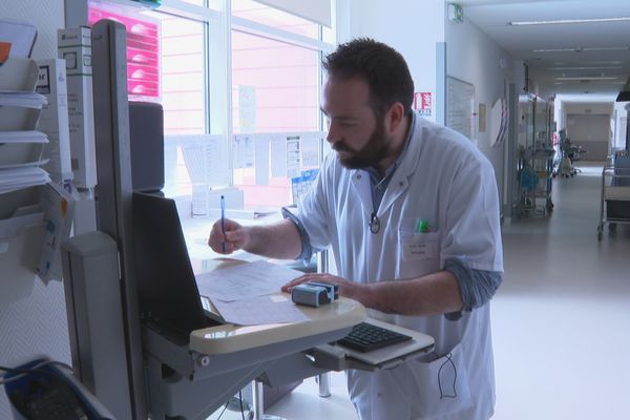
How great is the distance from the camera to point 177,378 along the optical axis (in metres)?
1.15

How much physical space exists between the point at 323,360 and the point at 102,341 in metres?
0.43

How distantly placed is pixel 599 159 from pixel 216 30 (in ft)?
88.3

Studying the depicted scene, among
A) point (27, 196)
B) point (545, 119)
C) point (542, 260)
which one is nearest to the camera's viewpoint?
point (27, 196)

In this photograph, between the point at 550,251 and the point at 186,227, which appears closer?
the point at 186,227

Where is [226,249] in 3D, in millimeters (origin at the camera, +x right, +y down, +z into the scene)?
(-238, 106, 1718)

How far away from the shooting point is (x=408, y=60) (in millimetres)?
5312

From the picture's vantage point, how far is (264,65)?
463cm

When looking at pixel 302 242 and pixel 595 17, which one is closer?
pixel 302 242

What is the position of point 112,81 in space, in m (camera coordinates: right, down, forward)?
(-0.36, -0.23, 1.13)

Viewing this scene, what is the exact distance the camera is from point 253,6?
14.0 feet

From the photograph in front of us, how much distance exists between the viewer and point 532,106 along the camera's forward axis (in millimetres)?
11539

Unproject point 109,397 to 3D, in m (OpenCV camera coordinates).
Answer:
(-0.37, 0.34, 1.15)

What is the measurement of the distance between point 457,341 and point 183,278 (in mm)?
974

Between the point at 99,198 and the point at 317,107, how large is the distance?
14.6 feet

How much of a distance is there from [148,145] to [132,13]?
1139 mm

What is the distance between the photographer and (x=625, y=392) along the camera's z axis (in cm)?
346

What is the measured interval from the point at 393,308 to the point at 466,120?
4.99 m

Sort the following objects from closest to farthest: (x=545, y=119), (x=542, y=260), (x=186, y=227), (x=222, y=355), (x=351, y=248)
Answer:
(x=222, y=355)
(x=351, y=248)
(x=186, y=227)
(x=542, y=260)
(x=545, y=119)

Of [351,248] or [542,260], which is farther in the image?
[542,260]

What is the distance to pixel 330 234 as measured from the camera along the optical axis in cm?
212

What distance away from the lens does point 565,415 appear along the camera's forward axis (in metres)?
3.18

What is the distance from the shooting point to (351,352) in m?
1.30
